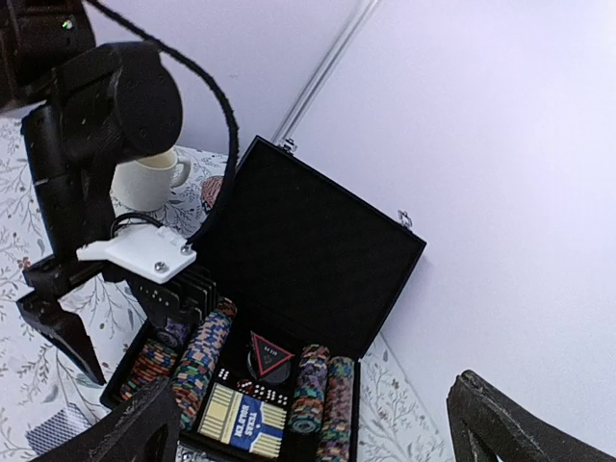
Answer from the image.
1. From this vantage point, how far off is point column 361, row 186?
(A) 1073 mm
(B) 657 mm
B
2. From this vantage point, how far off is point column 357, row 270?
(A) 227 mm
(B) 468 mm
B
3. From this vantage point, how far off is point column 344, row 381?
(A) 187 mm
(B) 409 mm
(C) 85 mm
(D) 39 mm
B
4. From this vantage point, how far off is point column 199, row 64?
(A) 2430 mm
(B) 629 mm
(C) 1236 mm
B
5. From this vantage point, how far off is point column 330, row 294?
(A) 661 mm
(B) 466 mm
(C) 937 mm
B
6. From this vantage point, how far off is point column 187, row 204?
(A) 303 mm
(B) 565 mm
B
